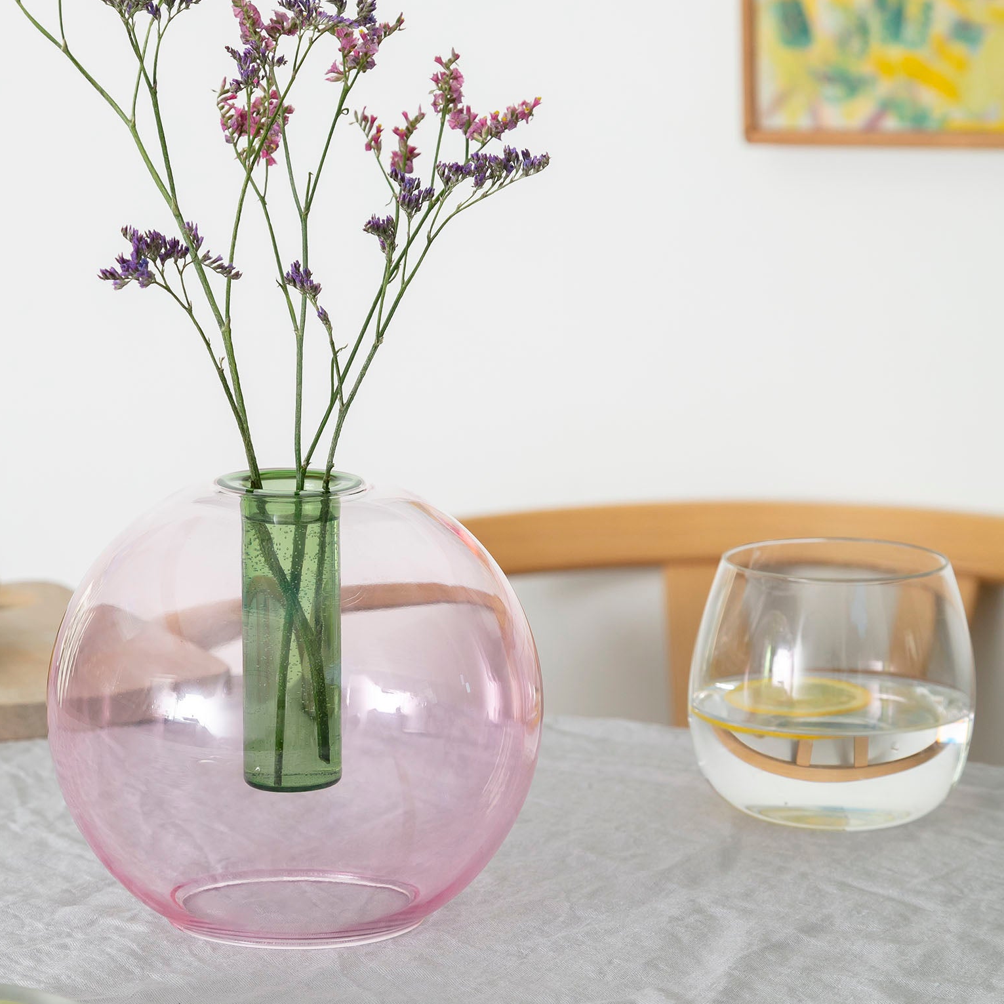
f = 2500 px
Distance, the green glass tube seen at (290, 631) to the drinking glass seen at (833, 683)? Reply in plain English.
Just about 234 mm.

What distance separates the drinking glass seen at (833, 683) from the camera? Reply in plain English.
Maybe 931 mm.

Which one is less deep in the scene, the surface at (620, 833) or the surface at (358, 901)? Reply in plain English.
Pretty sure it's the surface at (358, 901).

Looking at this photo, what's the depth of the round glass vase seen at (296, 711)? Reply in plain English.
Roughly 816 mm from the viewpoint.

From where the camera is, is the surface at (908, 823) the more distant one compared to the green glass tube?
yes

